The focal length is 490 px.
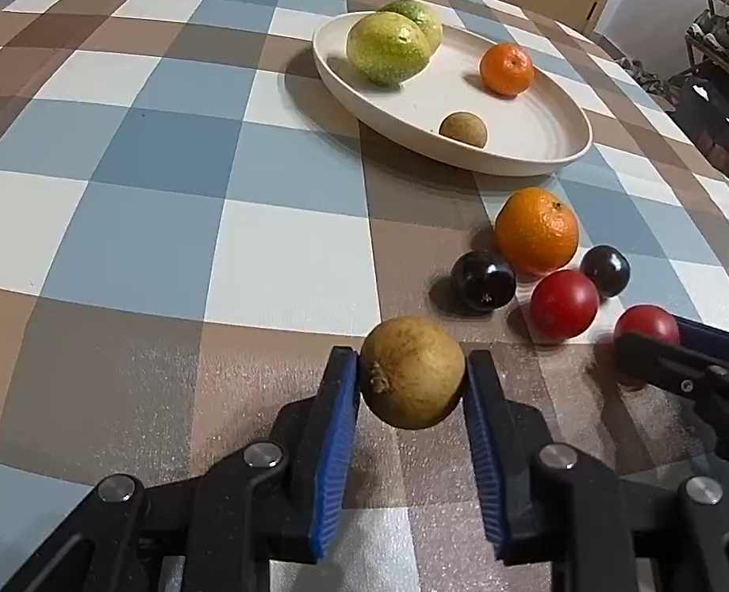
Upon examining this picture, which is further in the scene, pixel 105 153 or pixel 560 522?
pixel 105 153

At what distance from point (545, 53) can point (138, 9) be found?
0.420m

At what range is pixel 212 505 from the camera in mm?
72

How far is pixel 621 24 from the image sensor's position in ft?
6.575

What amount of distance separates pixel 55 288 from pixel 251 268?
0.258 ft

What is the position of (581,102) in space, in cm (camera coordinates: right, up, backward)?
(20.1, 17.7, -39.5)

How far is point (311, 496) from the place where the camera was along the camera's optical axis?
7.8cm

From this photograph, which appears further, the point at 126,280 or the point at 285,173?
the point at 285,173

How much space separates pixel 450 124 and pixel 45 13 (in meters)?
0.332

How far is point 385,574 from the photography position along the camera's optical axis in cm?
12.7

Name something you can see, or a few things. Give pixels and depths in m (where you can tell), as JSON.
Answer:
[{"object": "cream plate", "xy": [552, 156]}, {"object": "small brown fruit", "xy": [462, 130], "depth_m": 0.251}, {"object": "small mandarin", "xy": [506, 69], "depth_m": 0.321}, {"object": "checked desk", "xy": [108, 184], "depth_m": 0.193}]

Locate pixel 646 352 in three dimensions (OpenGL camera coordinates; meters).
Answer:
(0.114, -0.026, -0.175)

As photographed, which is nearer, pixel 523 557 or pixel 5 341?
pixel 523 557

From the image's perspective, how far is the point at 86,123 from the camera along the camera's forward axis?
0.213m

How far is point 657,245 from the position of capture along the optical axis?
273 mm

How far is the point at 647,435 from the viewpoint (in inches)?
7.01

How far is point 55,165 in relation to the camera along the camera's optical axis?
19.1 centimetres

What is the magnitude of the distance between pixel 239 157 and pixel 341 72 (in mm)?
111
